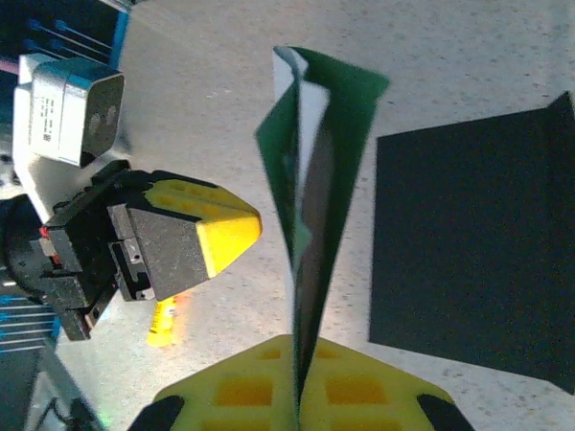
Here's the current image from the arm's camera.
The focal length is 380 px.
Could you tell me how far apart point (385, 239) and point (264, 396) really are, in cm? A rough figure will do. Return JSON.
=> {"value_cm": 25}
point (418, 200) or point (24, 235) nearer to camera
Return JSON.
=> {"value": "point (24, 235)"}
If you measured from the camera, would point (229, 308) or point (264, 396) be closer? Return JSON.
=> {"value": "point (264, 396)"}
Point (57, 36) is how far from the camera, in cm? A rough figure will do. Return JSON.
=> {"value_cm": 71}
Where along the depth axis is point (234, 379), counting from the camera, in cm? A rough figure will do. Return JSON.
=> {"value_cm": 7}
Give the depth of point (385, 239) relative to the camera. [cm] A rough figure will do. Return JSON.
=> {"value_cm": 31}
